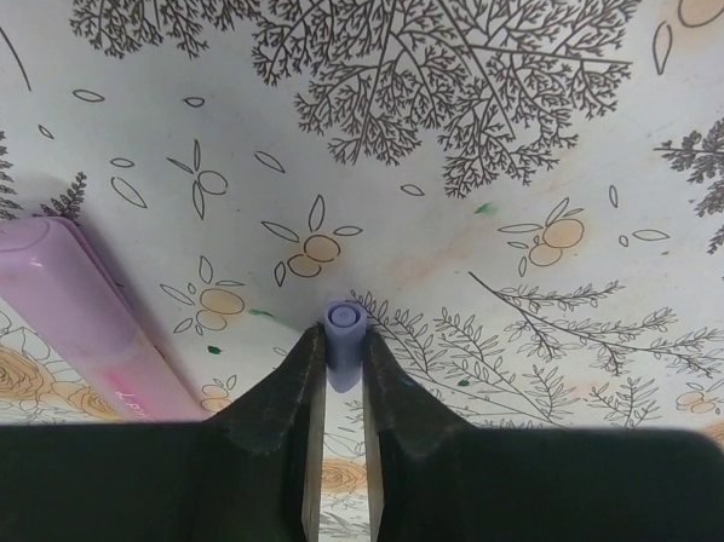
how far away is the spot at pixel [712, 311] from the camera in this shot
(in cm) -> Estimated at 14.1 centimeters.
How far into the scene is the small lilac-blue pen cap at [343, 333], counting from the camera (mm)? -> Roughly 132 millimeters.
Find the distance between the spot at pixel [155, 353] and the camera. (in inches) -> Looks like 5.6 inches.
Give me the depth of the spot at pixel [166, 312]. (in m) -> It's 0.140 meters away.
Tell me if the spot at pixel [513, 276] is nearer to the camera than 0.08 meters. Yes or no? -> No.
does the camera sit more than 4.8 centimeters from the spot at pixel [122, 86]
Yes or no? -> Yes.
